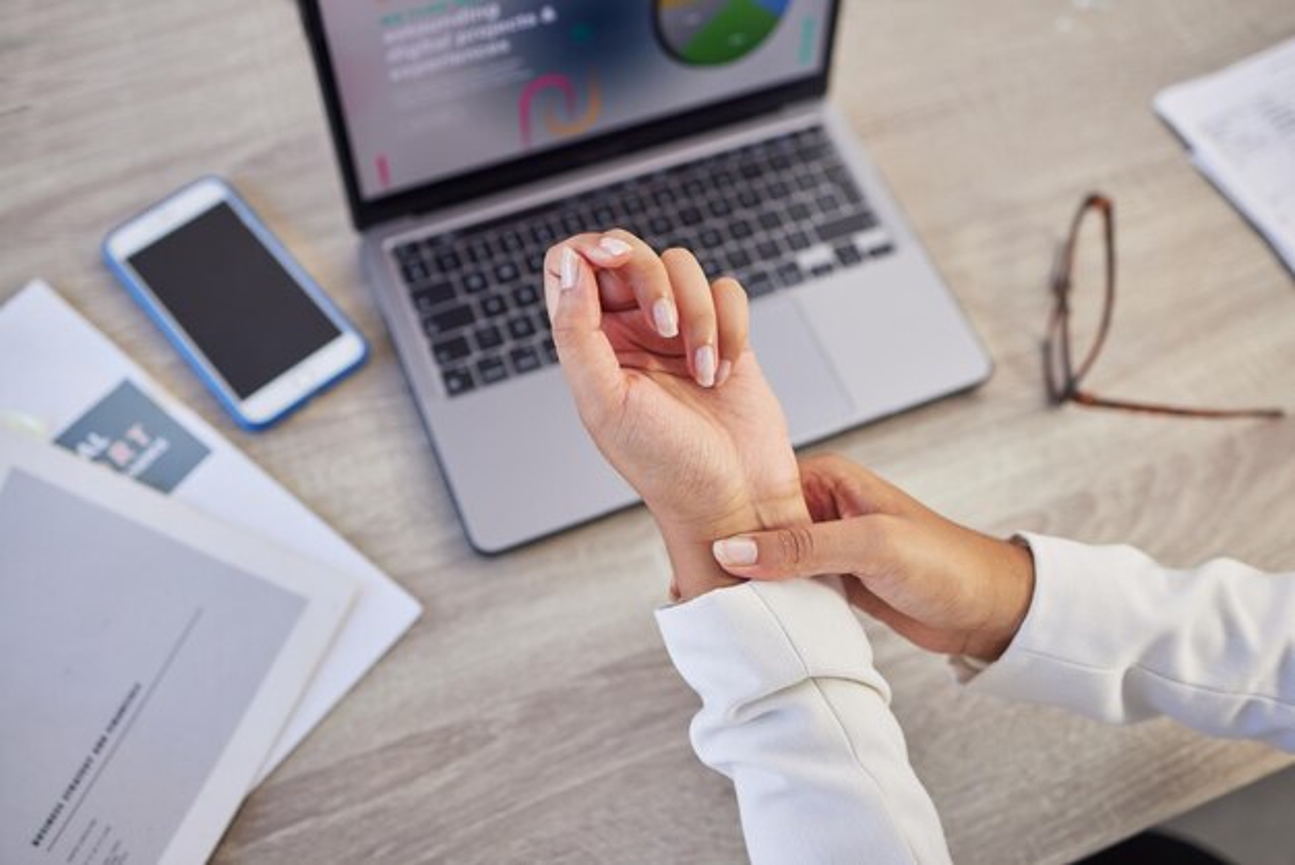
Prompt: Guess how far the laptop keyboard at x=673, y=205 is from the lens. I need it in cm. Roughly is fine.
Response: about 102 centimetres

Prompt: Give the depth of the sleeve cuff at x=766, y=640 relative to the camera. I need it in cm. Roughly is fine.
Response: about 83 centimetres

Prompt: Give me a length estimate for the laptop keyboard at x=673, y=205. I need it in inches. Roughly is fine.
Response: about 10 inches

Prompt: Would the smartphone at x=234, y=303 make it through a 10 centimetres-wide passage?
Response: yes

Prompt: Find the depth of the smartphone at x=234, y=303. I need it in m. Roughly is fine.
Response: about 0.97 metres

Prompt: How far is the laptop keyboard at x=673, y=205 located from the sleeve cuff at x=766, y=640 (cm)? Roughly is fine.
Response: about 29 centimetres

